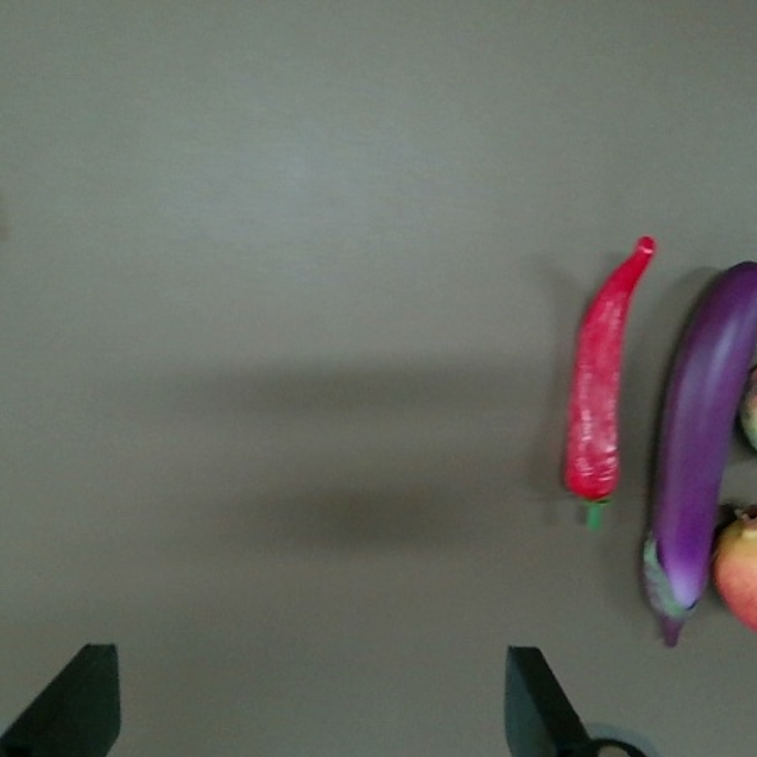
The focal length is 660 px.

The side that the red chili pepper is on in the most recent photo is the right.
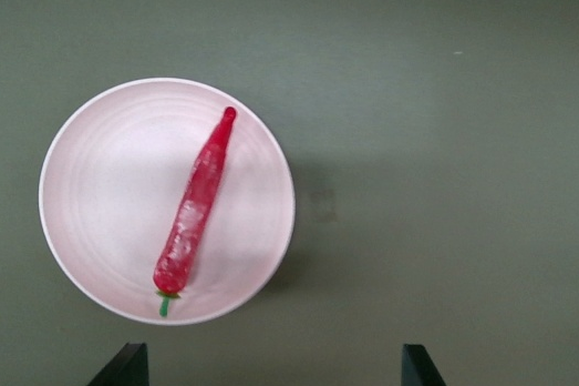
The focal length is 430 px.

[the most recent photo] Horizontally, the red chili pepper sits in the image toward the left.
